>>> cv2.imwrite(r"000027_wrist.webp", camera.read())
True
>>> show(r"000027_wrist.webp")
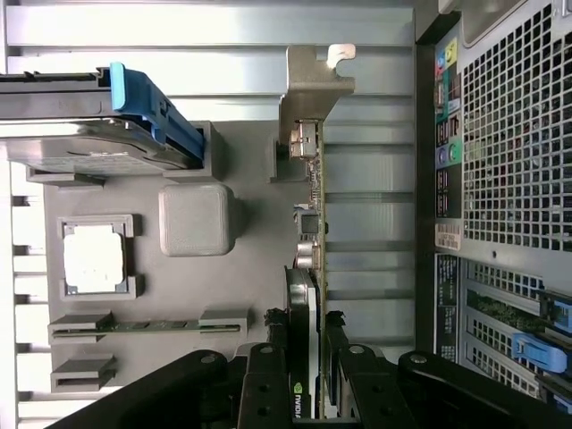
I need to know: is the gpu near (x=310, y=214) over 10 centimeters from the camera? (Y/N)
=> Y
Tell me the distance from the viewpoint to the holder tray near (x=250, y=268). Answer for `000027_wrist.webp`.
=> 28.0 centimeters
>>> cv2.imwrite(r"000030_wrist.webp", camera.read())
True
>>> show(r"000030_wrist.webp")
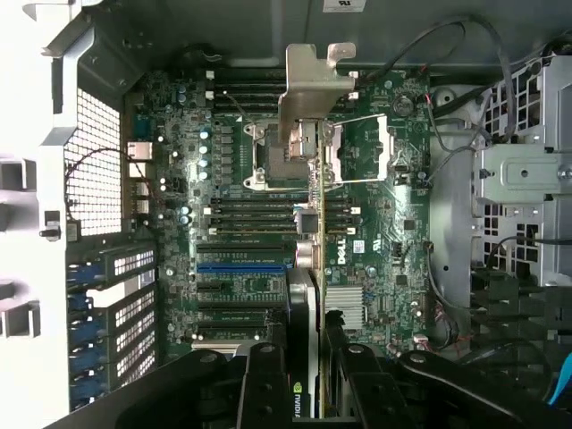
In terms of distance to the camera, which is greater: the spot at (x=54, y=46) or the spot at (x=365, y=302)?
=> The spot at (x=365, y=302)
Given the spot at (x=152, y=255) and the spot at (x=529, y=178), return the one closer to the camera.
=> The spot at (x=529, y=178)
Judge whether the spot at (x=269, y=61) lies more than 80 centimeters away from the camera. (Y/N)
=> N
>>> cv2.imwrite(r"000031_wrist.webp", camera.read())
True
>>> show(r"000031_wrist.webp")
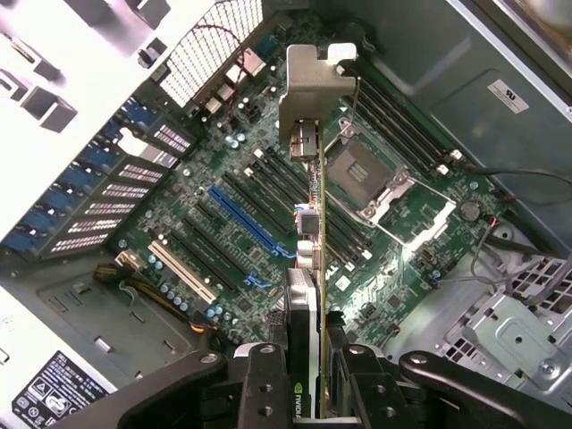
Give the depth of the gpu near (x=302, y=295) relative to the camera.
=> 14.5 centimeters
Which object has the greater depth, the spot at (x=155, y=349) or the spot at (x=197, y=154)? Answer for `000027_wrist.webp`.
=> The spot at (x=155, y=349)
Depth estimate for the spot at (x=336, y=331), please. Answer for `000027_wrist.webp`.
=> 13.7 centimeters
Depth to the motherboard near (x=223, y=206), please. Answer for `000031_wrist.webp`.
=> 35.9 centimeters
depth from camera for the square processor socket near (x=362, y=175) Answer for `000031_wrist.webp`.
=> 36.5 centimeters
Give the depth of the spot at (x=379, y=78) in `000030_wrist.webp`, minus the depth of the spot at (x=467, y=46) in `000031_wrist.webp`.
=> 11.8 centimeters
